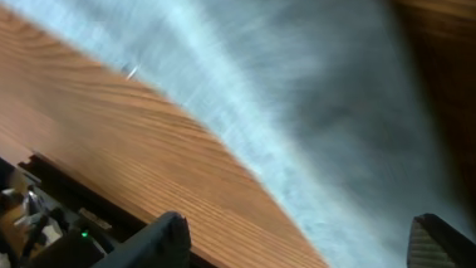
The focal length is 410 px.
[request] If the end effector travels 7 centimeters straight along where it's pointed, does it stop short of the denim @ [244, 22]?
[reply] yes
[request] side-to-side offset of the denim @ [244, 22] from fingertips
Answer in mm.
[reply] left 25 millimeters
